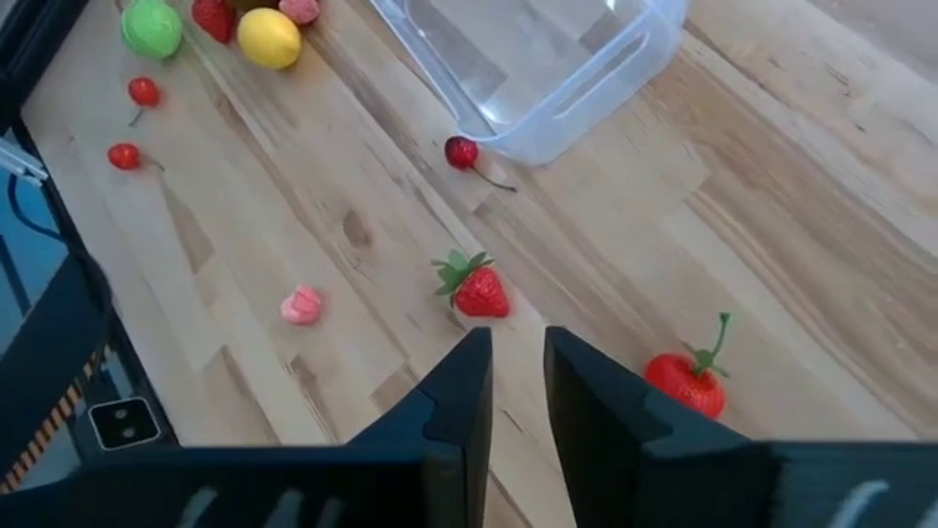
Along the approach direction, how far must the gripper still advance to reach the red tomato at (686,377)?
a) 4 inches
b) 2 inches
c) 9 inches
a)
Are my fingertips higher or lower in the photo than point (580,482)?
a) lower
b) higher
b)
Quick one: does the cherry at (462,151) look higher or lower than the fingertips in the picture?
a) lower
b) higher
b)
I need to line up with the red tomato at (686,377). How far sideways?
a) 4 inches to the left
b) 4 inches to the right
b)
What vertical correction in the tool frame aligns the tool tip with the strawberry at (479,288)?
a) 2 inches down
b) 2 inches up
a)
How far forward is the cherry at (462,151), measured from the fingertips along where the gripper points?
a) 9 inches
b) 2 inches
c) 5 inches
a)
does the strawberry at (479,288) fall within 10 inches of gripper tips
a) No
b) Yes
b)
